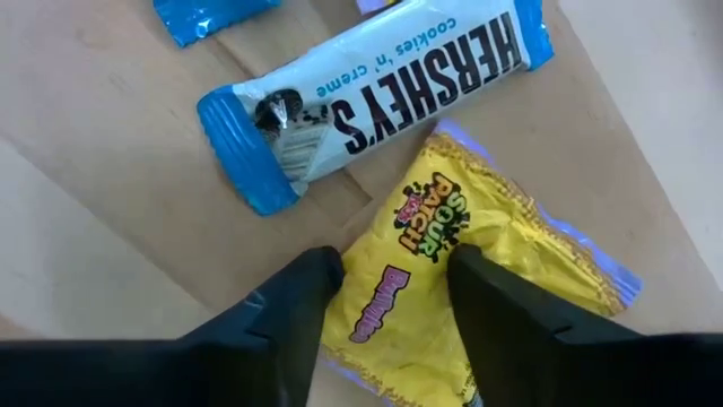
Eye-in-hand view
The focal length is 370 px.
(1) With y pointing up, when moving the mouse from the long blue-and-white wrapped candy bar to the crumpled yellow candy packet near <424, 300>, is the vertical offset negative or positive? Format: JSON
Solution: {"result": "negative"}
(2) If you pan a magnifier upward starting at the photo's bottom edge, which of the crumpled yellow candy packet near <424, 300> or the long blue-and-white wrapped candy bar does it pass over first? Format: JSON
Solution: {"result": "the crumpled yellow candy packet"}
